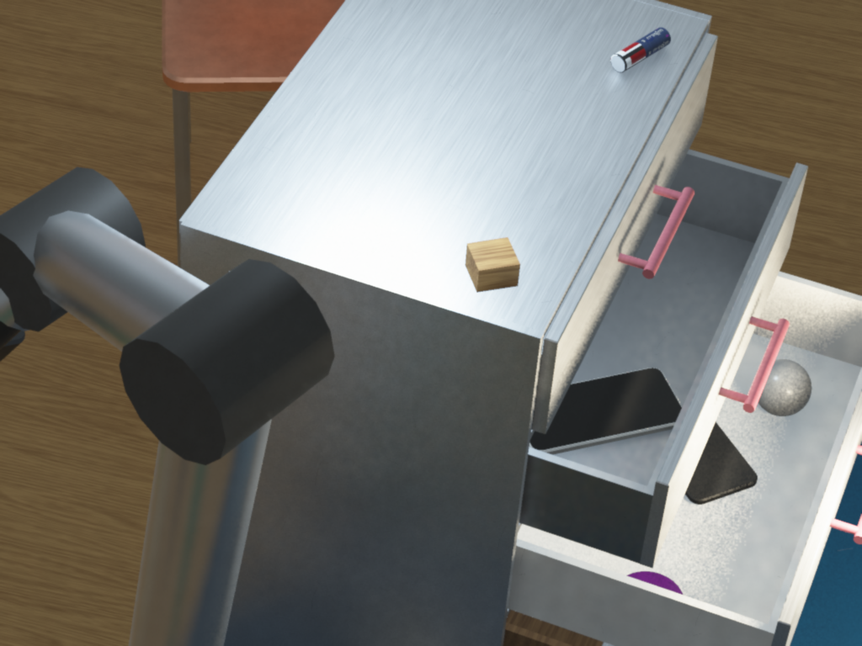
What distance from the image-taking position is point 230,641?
2163 millimetres

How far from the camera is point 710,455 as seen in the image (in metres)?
2.122

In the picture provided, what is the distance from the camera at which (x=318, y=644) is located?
2.109 m

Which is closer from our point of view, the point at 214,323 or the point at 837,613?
the point at 214,323

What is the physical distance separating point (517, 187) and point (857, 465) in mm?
802

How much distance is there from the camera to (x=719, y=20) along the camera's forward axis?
464.1 cm

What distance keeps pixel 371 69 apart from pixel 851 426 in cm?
56.0

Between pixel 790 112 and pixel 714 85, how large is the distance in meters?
0.170

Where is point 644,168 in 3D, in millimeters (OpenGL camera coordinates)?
(188, 136, -1901)

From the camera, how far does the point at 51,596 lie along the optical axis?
341.4 centimetres

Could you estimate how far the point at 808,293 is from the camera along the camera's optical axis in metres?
2.200

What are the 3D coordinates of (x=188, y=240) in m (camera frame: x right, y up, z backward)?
(-0.203, 0.069, -1.805)

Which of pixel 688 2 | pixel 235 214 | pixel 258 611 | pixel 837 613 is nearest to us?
pixel 235 214

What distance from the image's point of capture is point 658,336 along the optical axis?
207.7 cm

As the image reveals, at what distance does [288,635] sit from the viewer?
6.949 feet

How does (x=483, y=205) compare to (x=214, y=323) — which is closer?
(x=214, y=323)

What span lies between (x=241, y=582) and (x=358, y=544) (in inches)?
6.55
